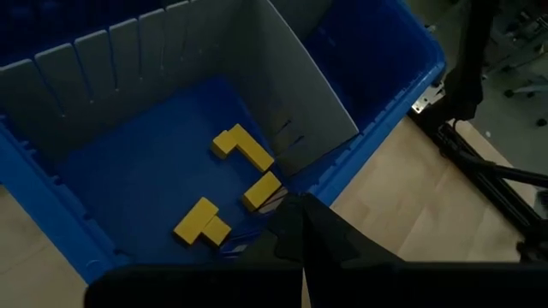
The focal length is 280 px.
width across the yellow block at pixel <193, 223>: 2.8 cm
the yellow block at pixel <193, 223> long side: 5.9 cm
camera-to-yellow block at pixel <193, 223> distance: 36.4 cm
